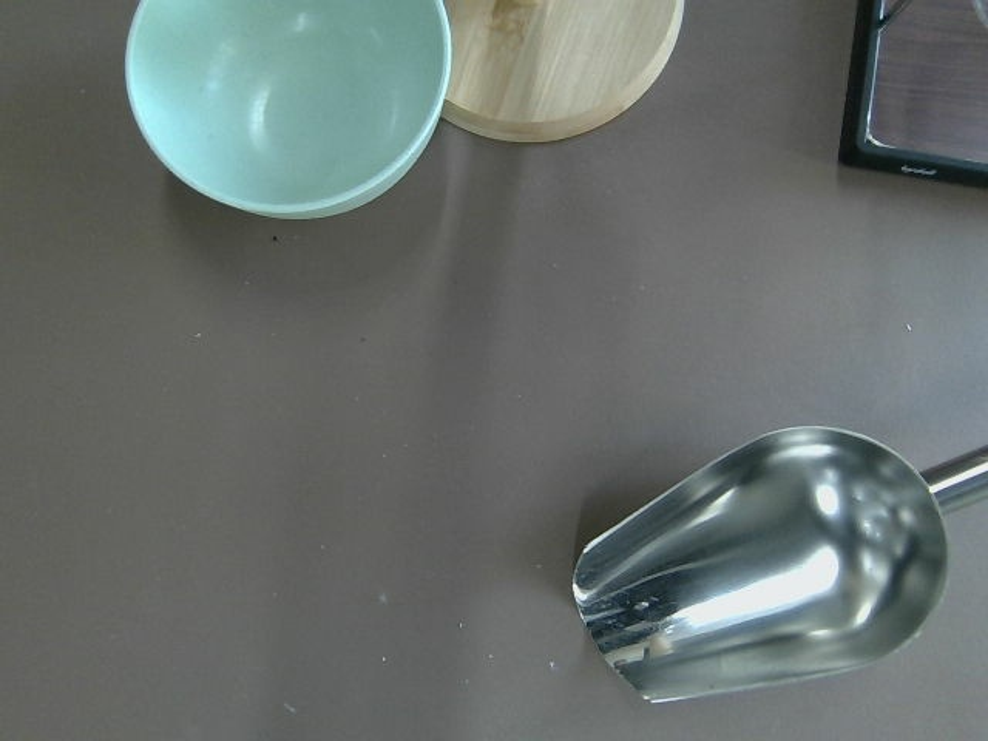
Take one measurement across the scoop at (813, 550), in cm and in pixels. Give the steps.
Physical span: about 15.0 cm
Edges: (572, 591), (944, 529)
Apparent span = sqrt((944 - 572)^2 + (591 - 529)^2) = 377 px
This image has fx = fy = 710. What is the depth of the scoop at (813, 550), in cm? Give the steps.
Distance from the camera = focal length * physical span / apparent span = 710 * 15.0 / 377 = 28.2 cm
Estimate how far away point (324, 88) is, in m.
0.347
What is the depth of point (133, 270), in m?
0.344
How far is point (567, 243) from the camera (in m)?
0.340
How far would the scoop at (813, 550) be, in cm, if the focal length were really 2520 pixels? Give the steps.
Distance from the camera = focal length * physical span / apparent span = 2520 * 15.0 / 377 = 100.3 cm
